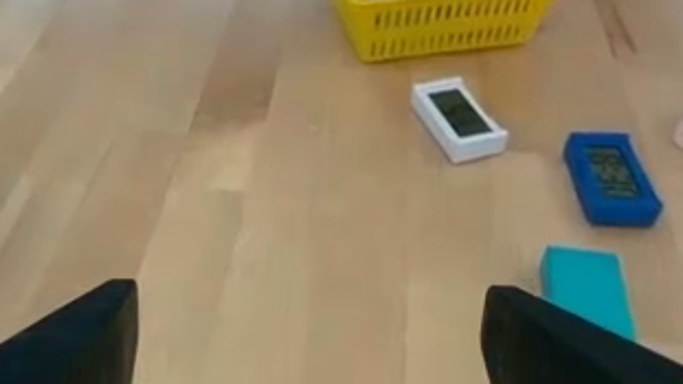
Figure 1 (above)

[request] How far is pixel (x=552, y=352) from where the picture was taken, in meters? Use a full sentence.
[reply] Along the camera's viewing axis, pixel (x=552, y=352) is 0.090m out.
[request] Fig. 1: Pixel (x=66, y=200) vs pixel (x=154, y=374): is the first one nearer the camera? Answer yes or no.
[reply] No
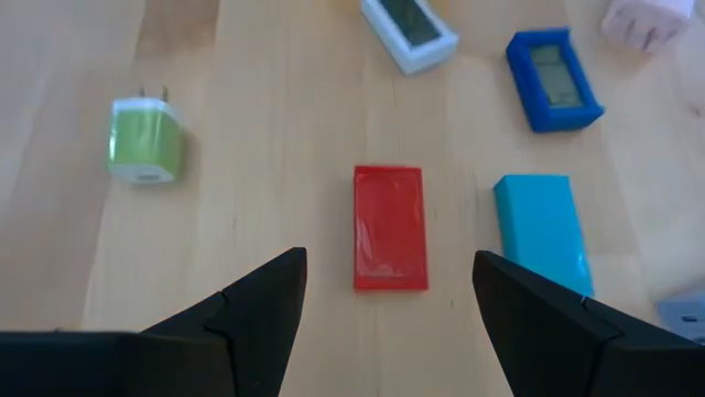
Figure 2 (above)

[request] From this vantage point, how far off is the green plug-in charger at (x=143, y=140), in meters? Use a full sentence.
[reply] The z-distance from the camera to the green plug-in charger at (x=143, y=140) is 0.169m.
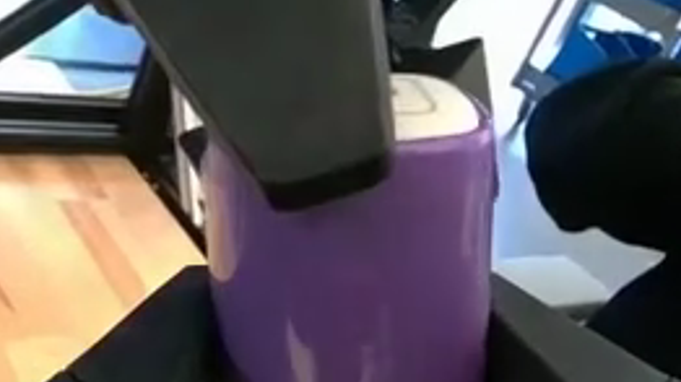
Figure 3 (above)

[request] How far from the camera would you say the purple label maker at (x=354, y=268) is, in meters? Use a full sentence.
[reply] Relative to the camera, the purple label maker at (x=354, y=268) sits at a depth of 0.079m.
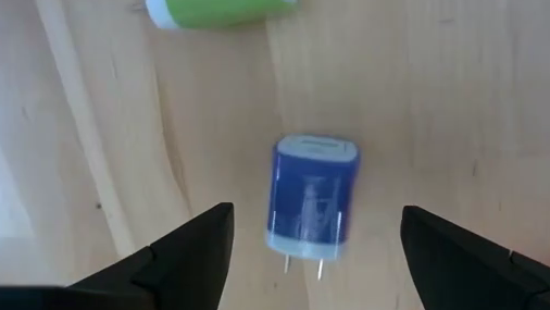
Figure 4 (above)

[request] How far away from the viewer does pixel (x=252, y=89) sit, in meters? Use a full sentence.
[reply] The camera sees pixel (x=252, y=89) at a depth of 0.133m.
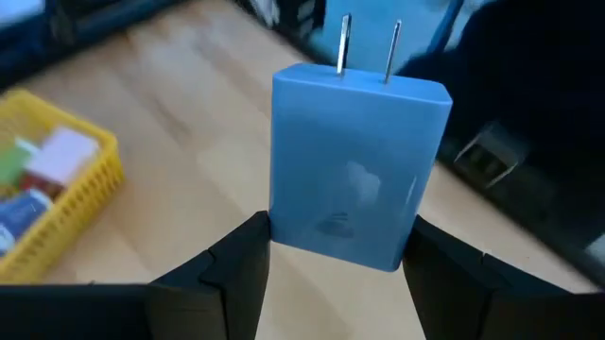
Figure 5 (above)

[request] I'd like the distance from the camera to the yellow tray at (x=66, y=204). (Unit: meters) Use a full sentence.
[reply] The camera is separated from the yellow tray at (x=66, y=204) by 0.237m.
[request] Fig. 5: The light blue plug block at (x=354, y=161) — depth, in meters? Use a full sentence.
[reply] The range from the camera to the light blue plug block at (x=354, y=161) is 0.083m.
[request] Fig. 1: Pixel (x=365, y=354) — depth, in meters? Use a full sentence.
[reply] Looking through the camera, pixel (x=365, y=354) is about 0.342m away.
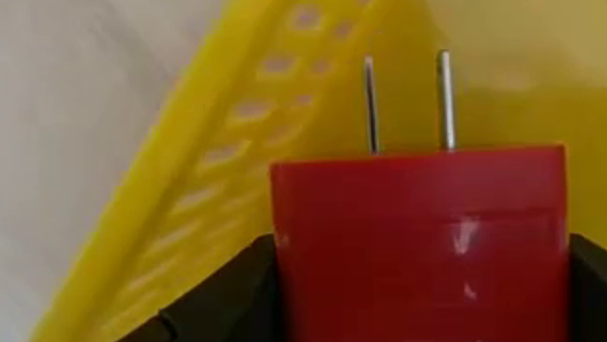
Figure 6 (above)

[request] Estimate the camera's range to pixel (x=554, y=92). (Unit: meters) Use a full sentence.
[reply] The range from the camera to pixel (x=554, y=92) is 0.116m.
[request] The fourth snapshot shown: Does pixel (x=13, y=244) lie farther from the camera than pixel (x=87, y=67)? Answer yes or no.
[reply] Yes
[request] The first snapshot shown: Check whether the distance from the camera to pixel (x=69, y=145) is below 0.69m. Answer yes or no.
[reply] Yes
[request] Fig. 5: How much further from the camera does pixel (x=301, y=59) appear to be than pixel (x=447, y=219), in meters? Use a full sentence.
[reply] Subtracting the depth of pixel (x=447, y=219) from that of pixel (x=301, y=59) gives 0.086m.
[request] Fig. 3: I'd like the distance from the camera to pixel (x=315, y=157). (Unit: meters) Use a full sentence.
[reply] Pixel (x=315, y=157) has a depth from the camera of 0.074m.
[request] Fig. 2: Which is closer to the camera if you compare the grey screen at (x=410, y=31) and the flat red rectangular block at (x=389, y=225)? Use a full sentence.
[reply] Comparing the grey screen at (x=410, y=31) with the flat red rectangular block at (x=389, y=225), the nearer to the camera is the flat red rectangular block.
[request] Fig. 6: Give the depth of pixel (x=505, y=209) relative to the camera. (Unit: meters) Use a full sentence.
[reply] The distance from the camera to pixel (x=505, y=209) is 0.087m.
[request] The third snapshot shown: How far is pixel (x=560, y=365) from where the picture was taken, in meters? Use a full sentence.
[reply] From the look of it, pixel (x=560, y=365) is 0.080m from the camera.
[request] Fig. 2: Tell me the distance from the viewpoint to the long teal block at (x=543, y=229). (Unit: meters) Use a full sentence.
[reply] The estimated depth of the long teal block at (x=543, y=229) from the camera is 0.172m.
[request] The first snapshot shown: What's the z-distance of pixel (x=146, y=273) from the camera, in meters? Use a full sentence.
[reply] Pixel (x=146, y=273) has a depth from the camera of 0.367m.
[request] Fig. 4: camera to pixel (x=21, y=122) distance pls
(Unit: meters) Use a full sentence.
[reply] The camera depth at pixel (x=21, y=122) is 0.165m.
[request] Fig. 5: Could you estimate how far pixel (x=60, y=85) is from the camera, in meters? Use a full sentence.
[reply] The camera sees pixel (x=60, y=85) at a depth of 0.344m.
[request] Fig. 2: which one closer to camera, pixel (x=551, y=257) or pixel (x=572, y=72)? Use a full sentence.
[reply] Of pixel (x=572, y=72) and pixel (x=551, y=257), the one nearer the lens is pixel (x=551, y=257).
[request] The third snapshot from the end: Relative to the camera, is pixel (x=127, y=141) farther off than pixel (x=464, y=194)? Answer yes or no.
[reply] Yes
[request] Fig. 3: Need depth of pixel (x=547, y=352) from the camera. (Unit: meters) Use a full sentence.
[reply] From where the picture was taken, pixel (x=547, y=352) is about 0.083m away.
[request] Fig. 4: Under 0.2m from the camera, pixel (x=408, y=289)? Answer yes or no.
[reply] Yes
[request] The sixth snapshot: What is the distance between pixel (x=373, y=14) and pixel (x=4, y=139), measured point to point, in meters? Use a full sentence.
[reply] Going straight from pixel (x=373, y=14) to pixel (x=4, y=139) covers 0.079m.
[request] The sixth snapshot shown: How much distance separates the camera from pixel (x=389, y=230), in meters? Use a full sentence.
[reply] From the look of it, pixel (x=389, y=230) is 0.088m from the camera.
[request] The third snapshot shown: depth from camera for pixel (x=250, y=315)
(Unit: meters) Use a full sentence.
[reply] The distance from the camera to pixel (x=250, y=315) is 0.082m.
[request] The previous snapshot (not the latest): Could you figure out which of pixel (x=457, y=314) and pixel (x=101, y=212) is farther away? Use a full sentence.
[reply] Of the two, pixel (x=457, y=314) and pixel (x=101, y=212), the farther is pixel (x=101, y=212).
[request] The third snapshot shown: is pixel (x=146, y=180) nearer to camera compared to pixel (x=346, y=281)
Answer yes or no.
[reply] No
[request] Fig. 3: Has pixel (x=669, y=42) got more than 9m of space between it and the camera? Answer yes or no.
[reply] No
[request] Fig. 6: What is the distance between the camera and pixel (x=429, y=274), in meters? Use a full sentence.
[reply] The distance from the camera to pixel (x=429, y=274) comes out to 0.088m.
